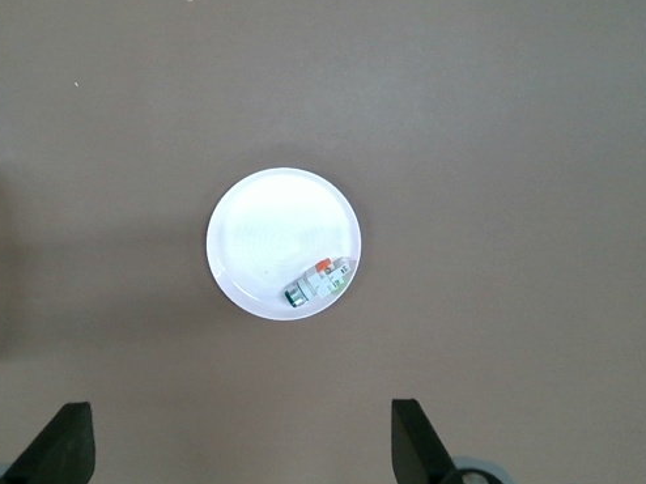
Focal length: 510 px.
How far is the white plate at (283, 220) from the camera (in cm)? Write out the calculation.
Physical span ≈ 18.4 cm
Edge pixels: (207, 243), (360, 243)
Span in the image = 360 - 207 = 153 px
Depth = focal length · physical span / span in the image = 510 · 18.4 / 153 = 61.3 cm
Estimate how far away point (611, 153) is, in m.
0.60
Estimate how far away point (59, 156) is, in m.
0.61
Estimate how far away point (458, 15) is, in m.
0.58
